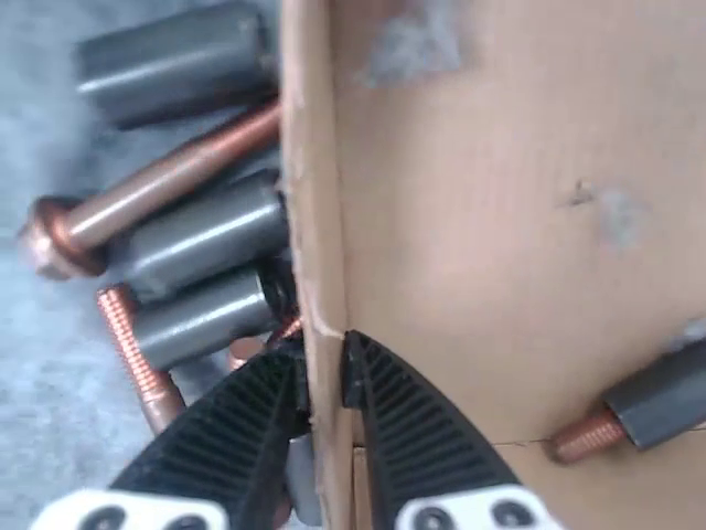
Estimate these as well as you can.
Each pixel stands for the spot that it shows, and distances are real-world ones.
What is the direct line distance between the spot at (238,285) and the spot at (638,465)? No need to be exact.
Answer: Straight line: 14 centimeters.
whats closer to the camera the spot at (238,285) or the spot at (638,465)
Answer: Should be the spot at (238,285).
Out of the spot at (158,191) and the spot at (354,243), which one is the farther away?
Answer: That would be the spot at (354,243).
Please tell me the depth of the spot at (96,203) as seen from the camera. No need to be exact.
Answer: Roughly 13 centimeters from the viewpoint.
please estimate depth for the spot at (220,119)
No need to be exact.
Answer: Depth: 13 centimeters.
